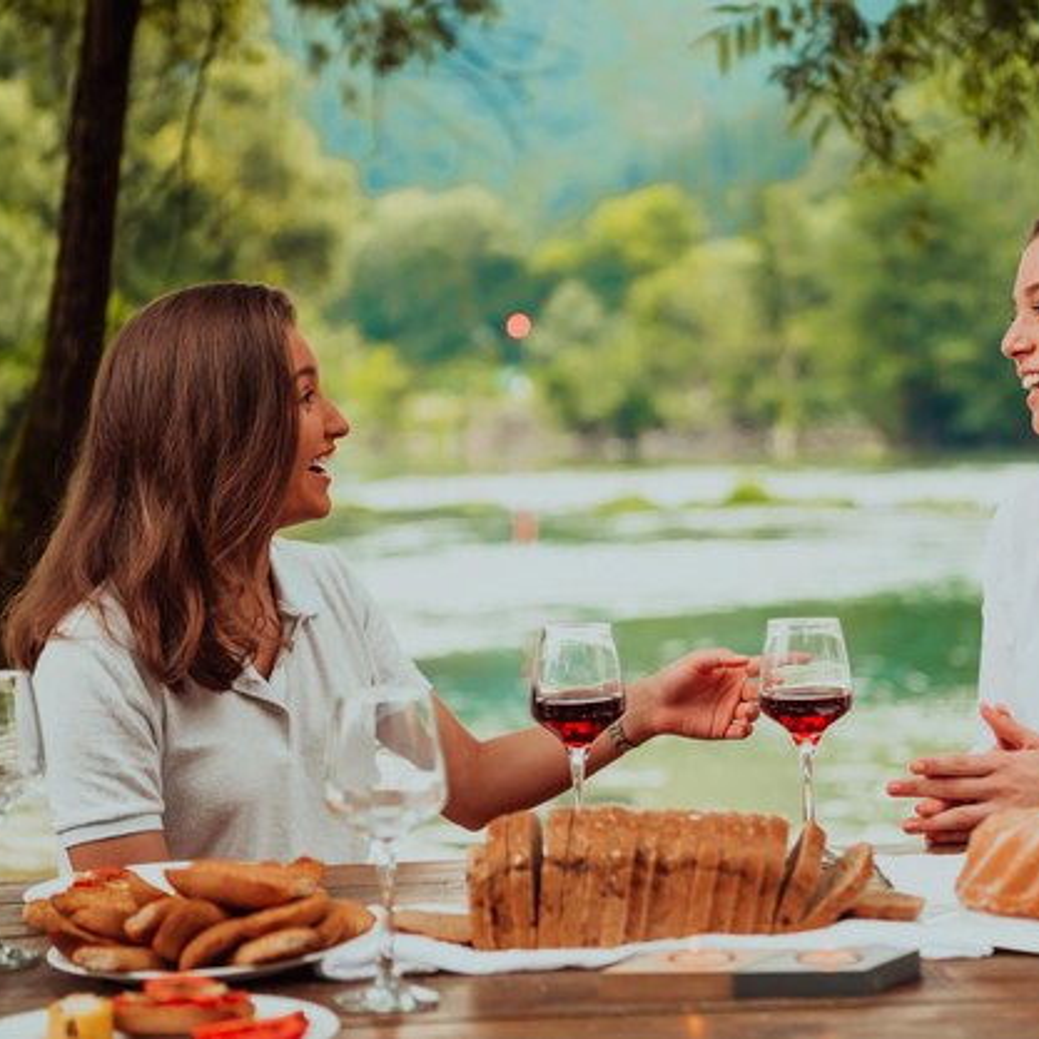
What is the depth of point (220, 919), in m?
1.934
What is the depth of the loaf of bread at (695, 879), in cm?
198.8
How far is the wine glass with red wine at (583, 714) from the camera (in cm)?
229.3
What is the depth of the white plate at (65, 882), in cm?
219.7
